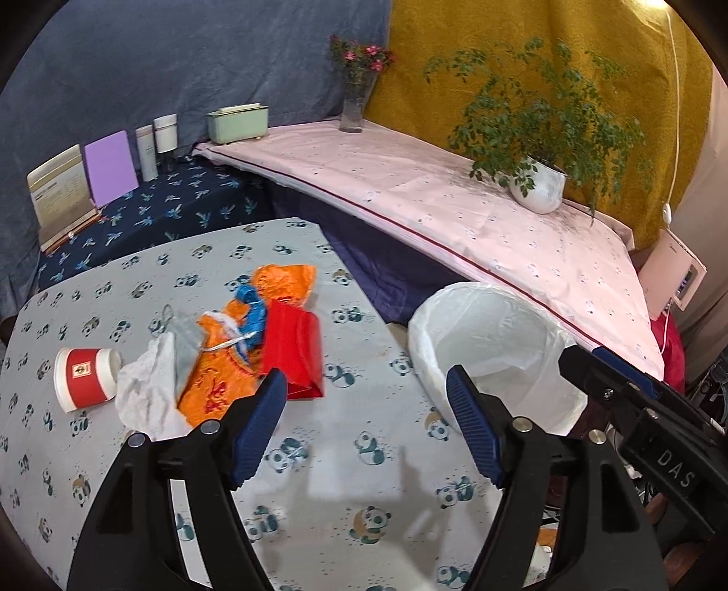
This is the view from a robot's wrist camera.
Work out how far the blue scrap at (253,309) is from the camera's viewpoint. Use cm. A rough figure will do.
approximately 26 cm
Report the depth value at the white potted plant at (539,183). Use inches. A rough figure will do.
approximately 23 in
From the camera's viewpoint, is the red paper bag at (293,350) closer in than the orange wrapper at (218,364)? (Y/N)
N
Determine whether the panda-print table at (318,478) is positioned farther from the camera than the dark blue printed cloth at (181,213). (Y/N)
N
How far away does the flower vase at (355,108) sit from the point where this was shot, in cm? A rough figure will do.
approximately 94 cm
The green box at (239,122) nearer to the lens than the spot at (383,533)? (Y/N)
N
